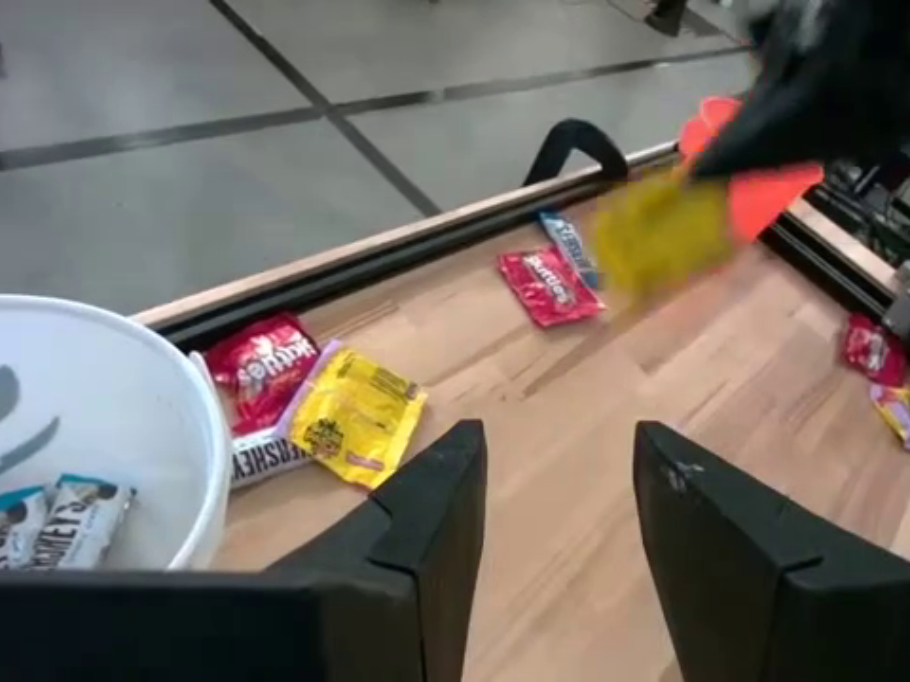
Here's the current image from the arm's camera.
Q: For an observer way out past the yellow crinkly foil candy packet near (660, 235) and the red candy packet near (550, 290), facing the camera, which would be the foreground object, the red candy packet near (550, 290) or the yellow crinkly foil candy packet near (660, 235)?
A: the red candy packet
Q: If you were moving the yellow crinkly foil candy packet near (660, 235) instead, would you move it left or right, as the camera sees it, to put it dead centre?
A: left
